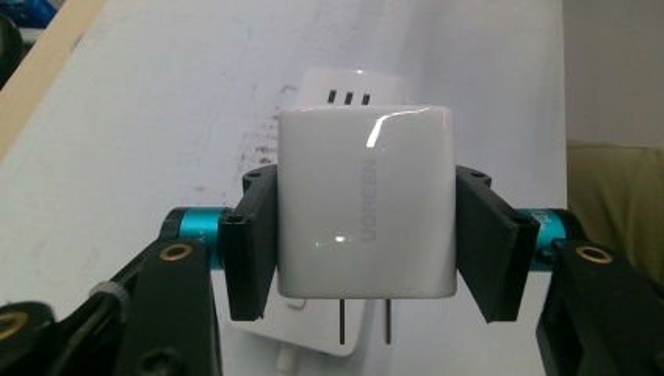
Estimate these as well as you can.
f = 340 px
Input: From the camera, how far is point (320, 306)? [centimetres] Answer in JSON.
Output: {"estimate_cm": 21.5}
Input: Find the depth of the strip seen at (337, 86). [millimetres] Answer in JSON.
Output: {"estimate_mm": 281}
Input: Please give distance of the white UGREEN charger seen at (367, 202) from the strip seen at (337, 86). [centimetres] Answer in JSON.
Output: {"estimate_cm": 20.8}
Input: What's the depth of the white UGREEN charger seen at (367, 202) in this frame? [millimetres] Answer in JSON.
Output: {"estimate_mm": 92}
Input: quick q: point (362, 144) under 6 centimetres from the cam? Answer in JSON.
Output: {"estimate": false}
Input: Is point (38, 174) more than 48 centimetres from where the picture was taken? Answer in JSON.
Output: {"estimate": false}
